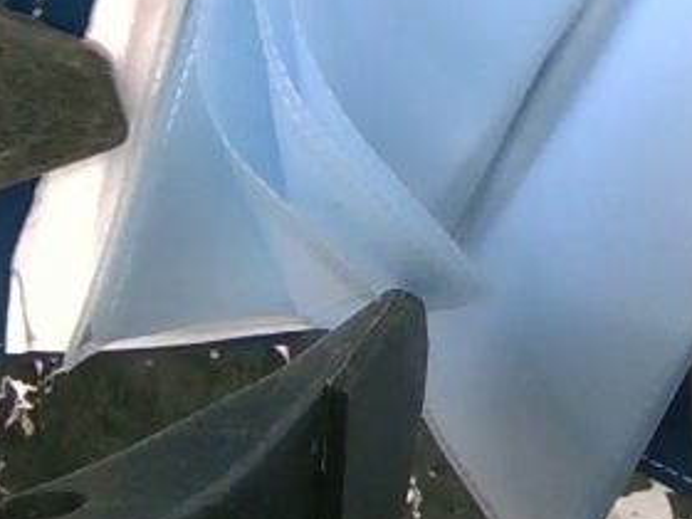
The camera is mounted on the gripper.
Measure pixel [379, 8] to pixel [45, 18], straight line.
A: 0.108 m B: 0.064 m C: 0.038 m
C
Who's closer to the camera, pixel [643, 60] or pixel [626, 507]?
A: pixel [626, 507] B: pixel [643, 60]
B
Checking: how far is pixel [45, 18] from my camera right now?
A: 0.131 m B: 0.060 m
A
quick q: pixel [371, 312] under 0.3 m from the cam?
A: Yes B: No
A
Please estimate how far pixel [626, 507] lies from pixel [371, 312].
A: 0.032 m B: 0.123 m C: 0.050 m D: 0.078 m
D
